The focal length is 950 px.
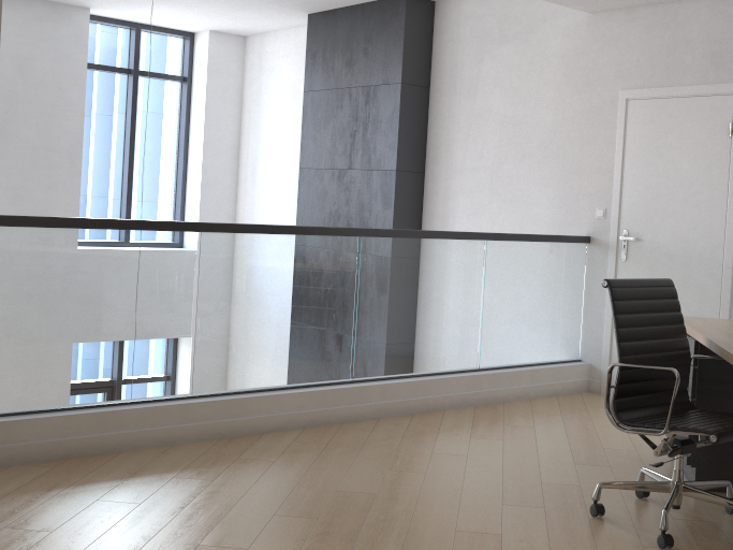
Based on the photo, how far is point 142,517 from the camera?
377 cm

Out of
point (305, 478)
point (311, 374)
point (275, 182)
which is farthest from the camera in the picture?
point (275, 182)

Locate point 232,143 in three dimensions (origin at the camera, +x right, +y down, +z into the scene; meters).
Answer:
(-1.49, -1.47, 10.67)

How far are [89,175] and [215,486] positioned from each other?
6.75 metres

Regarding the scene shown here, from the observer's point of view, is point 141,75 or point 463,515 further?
point 141,75

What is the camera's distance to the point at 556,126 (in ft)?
22.8

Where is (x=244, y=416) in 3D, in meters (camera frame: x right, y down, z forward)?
(-0.63, 0.73, 5.06)

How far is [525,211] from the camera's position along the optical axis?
721cm

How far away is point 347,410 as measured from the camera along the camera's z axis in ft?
17.9

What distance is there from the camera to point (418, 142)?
8.08 meters

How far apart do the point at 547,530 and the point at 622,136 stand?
3.46 m

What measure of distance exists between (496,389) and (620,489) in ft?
7.23

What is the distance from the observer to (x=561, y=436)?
534cm

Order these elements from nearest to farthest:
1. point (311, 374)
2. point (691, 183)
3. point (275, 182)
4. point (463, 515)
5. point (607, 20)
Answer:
1. point (463, 515)
2. point (311, 374)
3. point (691, 183)
4. point (607, 20)
5. point (275, 182)

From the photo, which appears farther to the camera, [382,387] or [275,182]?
[275,182]

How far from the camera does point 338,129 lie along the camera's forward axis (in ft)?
28.3

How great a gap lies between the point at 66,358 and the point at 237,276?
949 mm

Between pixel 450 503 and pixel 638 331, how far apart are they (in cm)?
108

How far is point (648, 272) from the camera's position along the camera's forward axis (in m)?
6.29

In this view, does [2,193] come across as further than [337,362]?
Yes

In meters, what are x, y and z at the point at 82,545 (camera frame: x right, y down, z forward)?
(-0.99, 0.94, 3.46)

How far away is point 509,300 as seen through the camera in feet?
20.6

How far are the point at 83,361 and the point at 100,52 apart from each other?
20.9 ft
